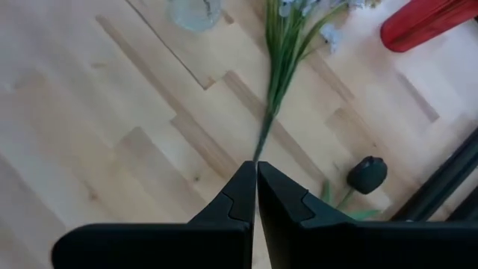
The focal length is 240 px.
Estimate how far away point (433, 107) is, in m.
0.326
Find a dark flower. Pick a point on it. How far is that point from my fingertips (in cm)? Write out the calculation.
Where the fingertips would meet: at (261, 173), depth ≈ 10.9 cm
Dark flower: at (367, 175), depth ≈ 28.1 cm
Ahead = object depth − fingertip depth = 28.1 − 10.9 = 17.2 cm
Right of the fingertips ≈ 14.1 cm
Down from the fingertips ≈ 3.1 cm
Total distance = √(ahead² + right² + down²) = √(17.2² + 14.1² + 3.1²) = 22.5 cm
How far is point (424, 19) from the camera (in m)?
0.269
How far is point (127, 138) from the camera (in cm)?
28.5
